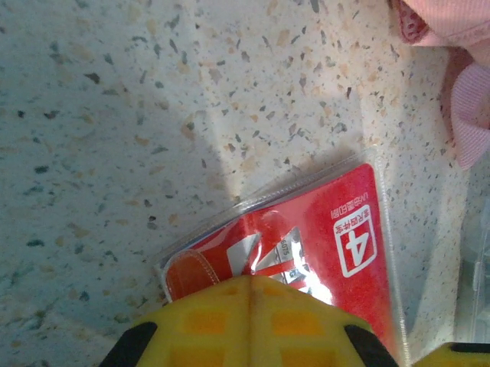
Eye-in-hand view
Q: How far would my fingertips travel in a straight line to get to the pencil case at (314, 238), in m? Leave out the unit.
A: 0.027
Q: How far would my fingertips travel in a straight line to get to the backpack at (463, 100), in m? Leave out the unit.
A: 0.125
